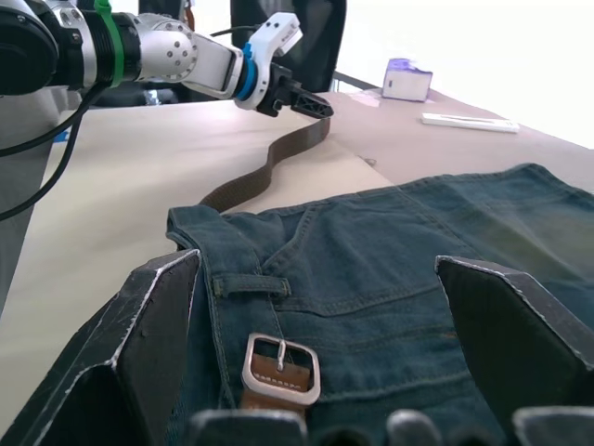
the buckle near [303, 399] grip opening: 4.0 centimeters
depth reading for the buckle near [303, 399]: 17.8 centimeters
